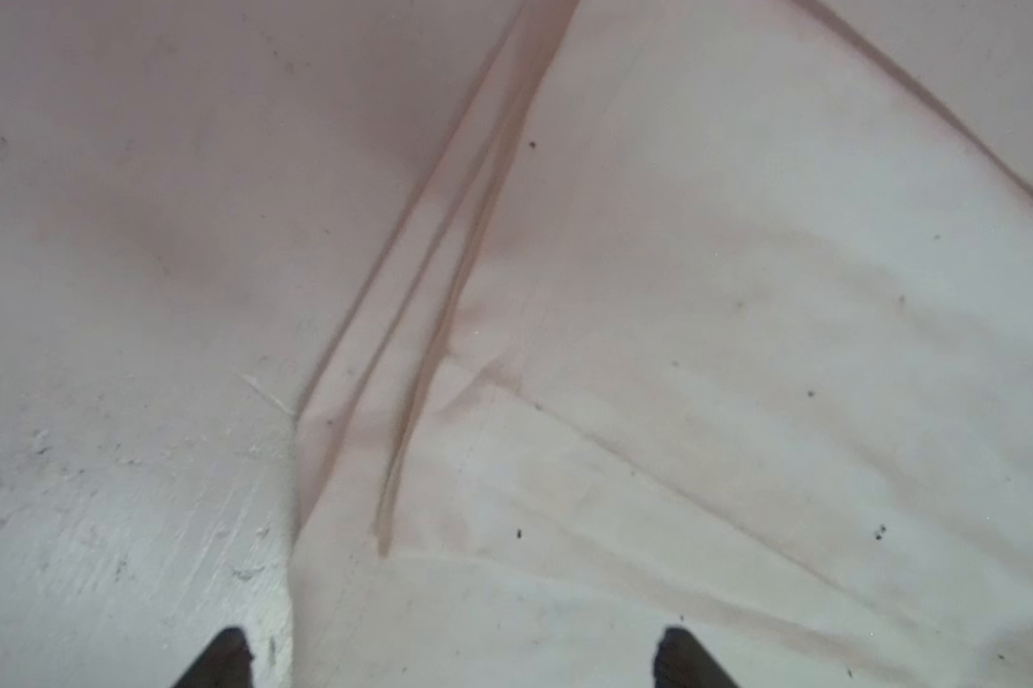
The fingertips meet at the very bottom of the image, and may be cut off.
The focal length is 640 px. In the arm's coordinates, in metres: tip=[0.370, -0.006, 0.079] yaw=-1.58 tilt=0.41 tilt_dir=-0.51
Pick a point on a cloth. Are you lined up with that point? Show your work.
Cloth: pixel (737, 378)
Going straight down, the gripper lands at: (392, 496)
Offset right in the image ≈ 0.092 m
Offset up in the image ≈ 0.025 m
Image right, in the arm's axes = (cos(yaw), sin(yaw)) = (cos(-1.58), sin(-1.58)) = (-0.009, -1.000)
Image up, in the arm's axes = (-sin(yaw), cos(yaw)) = (1.000, -0.009)
Move = offset right · image right + offset up · image up = 0.092 · (-0.009, -1.000) + 0.025 · (1.000, -0.009) = (0.024, -0.092) m
New position = tip + move = (0.370, -0.006) + (0.024, -0.092) = (0.394, -0.098) m
Length of the move = √(0.024² + (-0.092)²) = 0.095 m
Lined up (within 0.02 m)? 0.095 ≥ 0.02, so no
